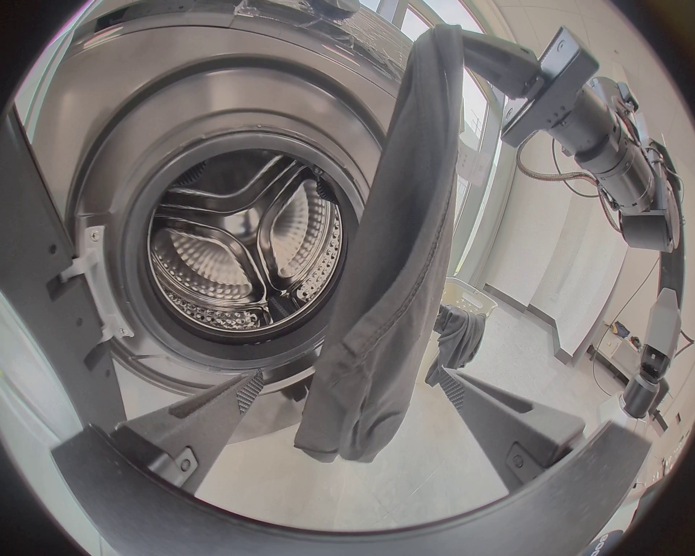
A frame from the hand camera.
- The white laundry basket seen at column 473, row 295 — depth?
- 76.9 cm.
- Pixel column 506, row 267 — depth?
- 170.7 cm.
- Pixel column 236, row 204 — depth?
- 37.6 cm.
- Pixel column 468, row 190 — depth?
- 152.0 cm.
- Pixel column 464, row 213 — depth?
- 161.9 cm.
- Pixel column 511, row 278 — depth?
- 169.3 cm.
